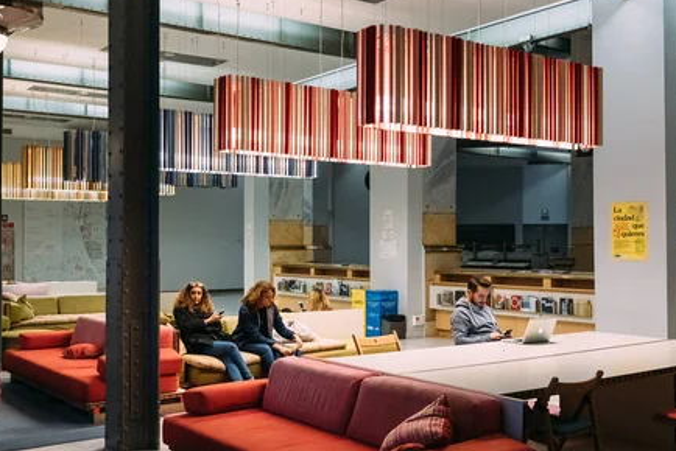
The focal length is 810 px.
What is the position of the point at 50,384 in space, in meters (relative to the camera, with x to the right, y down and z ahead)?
(-2.92, 1.62, 8.11)

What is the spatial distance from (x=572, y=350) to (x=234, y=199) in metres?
19.9

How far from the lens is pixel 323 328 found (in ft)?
34.5

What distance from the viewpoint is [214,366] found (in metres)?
8.12

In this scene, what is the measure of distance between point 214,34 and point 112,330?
6415 mm

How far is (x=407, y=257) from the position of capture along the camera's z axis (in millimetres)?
14286

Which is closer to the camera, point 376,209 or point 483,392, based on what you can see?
point 483,392

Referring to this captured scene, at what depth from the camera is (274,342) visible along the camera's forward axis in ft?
29.4

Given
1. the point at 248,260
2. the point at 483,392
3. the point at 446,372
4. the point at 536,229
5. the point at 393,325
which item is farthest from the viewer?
the point at 536,229

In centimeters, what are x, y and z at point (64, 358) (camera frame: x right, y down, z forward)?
(-296, 144, 865)

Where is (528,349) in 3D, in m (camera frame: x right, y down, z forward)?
(1.66, 1.07, 7.08)

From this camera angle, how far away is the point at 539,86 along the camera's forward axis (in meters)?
6.95

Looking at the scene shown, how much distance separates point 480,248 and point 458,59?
58.2ft

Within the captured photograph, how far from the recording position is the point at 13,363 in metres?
9.11

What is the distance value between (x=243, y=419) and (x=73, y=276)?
1823 centimetres

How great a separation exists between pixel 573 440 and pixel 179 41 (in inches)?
378

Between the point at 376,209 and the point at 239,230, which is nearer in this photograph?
the point at 376,209

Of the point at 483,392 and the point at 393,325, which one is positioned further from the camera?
the point at 393,325

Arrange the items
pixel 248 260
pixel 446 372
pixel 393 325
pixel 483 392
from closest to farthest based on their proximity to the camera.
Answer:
pixel 483 392 → pixel 446 372 → pixel 393 325 → pixel 248 260

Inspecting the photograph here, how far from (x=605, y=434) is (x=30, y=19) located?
5.62 metres

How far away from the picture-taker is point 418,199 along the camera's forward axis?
14.5m

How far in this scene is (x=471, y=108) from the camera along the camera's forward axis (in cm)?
649

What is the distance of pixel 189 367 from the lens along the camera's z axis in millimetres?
8218
